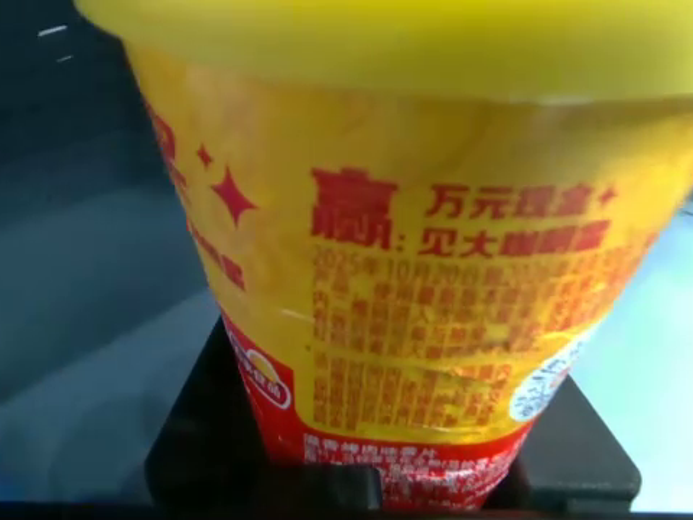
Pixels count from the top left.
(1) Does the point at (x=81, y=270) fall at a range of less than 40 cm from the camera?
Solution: Yes.
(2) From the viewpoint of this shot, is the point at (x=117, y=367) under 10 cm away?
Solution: No.
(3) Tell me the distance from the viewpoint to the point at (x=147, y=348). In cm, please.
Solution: 30.0
